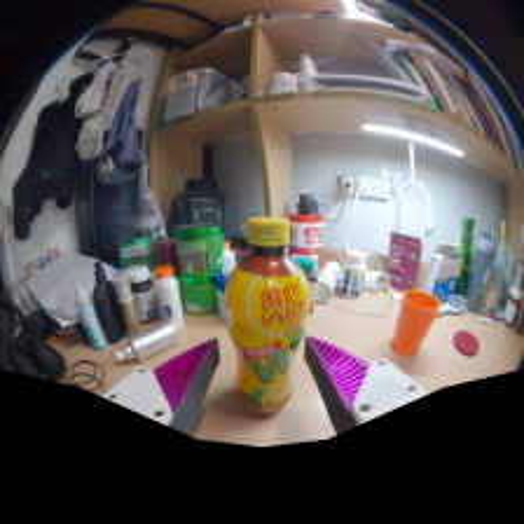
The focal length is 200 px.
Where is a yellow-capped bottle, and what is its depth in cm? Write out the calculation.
Location: (267, 298)
Endpoints: (230, 315), (307, 315)
Span in pixels = 307 - 230 = 77 px
Real span ~ 5.5 cm
Depth = focal length * real span / span in pixels = 200 * 5.5 / 77 = 14.3 cm
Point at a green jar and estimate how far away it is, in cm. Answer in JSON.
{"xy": [200, 291], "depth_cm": 38.0}
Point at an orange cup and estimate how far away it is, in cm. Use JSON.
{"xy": [419, 309], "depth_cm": 22.8}
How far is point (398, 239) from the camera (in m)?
0.464
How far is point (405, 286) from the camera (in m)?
0.474
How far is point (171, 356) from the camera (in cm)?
27.3
